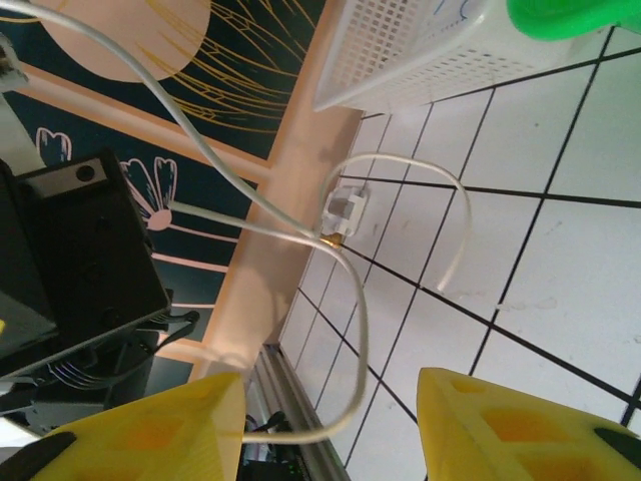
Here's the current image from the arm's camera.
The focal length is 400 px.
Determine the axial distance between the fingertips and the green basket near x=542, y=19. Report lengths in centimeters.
15.8 centimeters
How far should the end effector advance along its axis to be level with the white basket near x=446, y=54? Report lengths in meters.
0.231 meters
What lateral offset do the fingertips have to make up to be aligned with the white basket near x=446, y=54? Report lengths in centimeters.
Right: 8.3 centimeters
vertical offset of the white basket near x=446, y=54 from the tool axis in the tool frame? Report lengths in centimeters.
Up: 6.9 centimeters
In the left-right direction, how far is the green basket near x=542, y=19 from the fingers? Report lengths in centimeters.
Right: 10.9 centimeters
